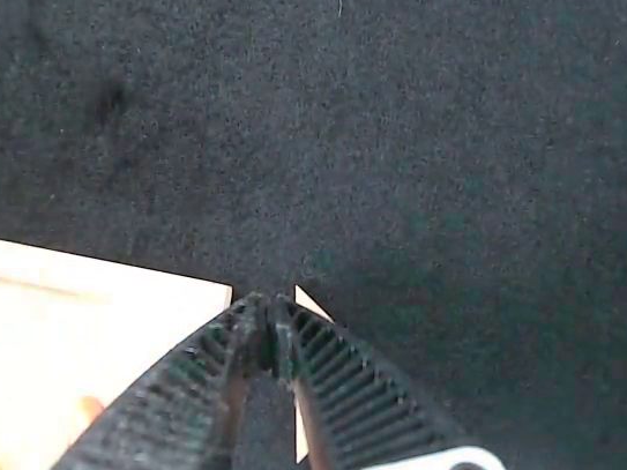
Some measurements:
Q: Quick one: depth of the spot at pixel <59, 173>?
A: roughly 16.1 cm
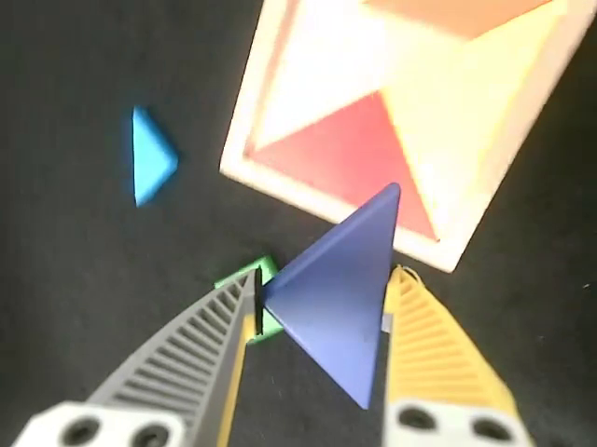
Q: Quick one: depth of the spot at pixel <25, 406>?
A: roughly 34.9 cm
